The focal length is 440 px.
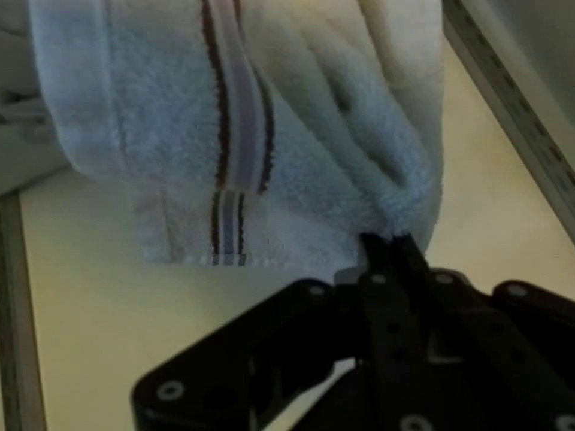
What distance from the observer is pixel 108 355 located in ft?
1.69

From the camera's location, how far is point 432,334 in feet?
0.40

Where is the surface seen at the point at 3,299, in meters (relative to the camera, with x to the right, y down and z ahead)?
(-0.351, 0.104, 0.557)

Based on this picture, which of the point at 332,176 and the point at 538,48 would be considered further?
the point at 538,48

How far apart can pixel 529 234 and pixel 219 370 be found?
497 mm

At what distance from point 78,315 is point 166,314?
110 mm

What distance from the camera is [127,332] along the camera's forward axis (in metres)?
0.52

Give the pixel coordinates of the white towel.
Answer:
[283,143]

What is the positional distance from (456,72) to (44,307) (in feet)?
1.96

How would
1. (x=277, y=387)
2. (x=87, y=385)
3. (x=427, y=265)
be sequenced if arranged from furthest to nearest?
(x=87, y=385) > (x=427, y=265) > (x=277, y=387)

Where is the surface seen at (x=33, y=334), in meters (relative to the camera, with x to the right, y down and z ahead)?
(-0.305, 0.143, 0.538)

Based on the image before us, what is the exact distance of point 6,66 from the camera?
0.47 m

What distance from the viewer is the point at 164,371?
0.09 m

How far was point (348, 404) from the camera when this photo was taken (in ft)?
0.27

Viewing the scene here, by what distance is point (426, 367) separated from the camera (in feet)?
0.28

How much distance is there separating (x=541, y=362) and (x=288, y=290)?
0.06 meters

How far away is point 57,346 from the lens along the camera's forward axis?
528 mm

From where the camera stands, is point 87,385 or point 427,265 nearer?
point 427,265
